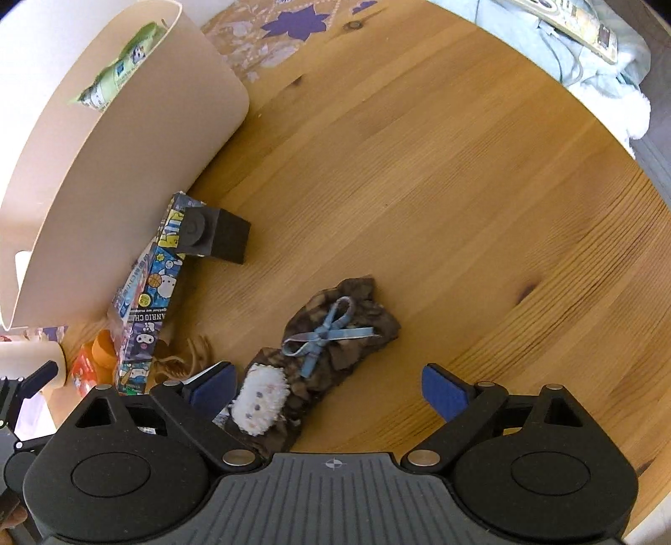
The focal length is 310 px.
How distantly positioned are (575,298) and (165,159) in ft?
0.972

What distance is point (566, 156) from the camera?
154 mm

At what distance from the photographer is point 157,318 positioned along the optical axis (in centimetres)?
19.1

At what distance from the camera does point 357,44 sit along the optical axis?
0.665ft

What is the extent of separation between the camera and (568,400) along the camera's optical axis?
0.070m

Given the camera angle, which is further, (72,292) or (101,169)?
(72,292)

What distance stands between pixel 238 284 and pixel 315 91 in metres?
0.166

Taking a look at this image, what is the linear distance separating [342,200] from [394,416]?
144 mm

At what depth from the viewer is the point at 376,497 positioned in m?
0.046

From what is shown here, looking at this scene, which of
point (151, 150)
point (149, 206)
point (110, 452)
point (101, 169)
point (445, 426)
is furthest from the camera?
point (149, 206)

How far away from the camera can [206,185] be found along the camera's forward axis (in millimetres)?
233

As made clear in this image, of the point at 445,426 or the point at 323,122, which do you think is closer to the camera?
the point at 445,426

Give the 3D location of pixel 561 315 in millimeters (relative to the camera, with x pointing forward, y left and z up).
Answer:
(154, -138, -15)

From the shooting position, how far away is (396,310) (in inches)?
7.28

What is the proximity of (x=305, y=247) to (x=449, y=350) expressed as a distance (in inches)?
4.48

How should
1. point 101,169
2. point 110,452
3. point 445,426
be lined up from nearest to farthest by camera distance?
point 110,452, point 445,426, point 101,169

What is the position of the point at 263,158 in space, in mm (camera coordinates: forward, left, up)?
(219, 57, 104)

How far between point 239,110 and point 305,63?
75mm

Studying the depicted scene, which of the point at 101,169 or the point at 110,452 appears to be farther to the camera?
the point at 101,169

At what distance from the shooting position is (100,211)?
167mm

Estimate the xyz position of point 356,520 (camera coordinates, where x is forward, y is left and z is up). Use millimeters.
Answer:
(40, -3, -37)

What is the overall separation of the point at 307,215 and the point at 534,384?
185 mm

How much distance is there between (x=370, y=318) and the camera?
167 mm
